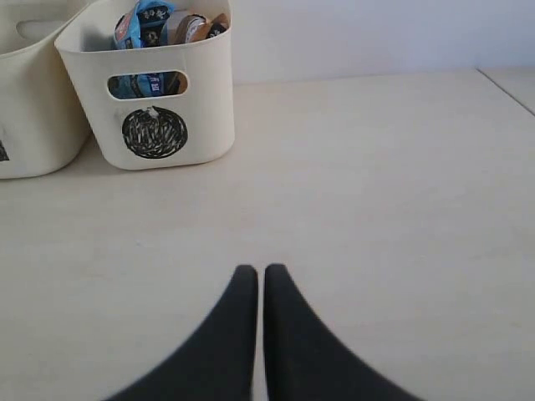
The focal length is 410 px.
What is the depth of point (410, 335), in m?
0.29
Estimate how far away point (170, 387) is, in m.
0.06
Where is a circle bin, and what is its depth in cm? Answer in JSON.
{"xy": [214, 100], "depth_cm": 44.2}
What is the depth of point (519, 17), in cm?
62.5
